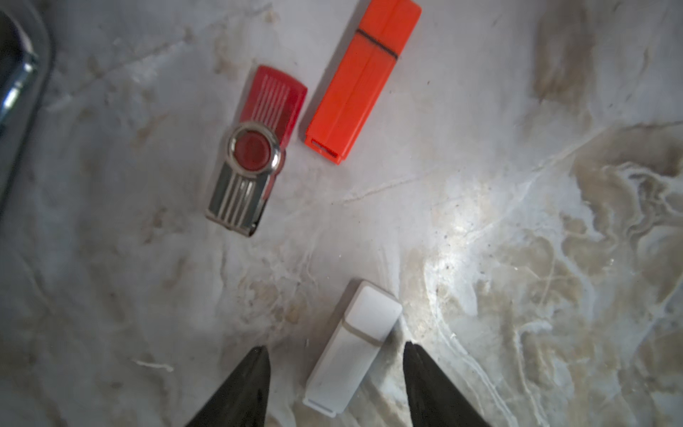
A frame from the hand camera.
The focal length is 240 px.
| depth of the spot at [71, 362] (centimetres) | 9.6 |
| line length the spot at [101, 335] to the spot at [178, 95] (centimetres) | 9.3 |
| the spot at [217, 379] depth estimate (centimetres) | 9.9 |
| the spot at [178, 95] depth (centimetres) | 8.5 |
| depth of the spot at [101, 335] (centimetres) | 9.5 |
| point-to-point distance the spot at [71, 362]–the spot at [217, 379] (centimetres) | 5.8 |
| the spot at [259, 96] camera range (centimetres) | 7.8 |
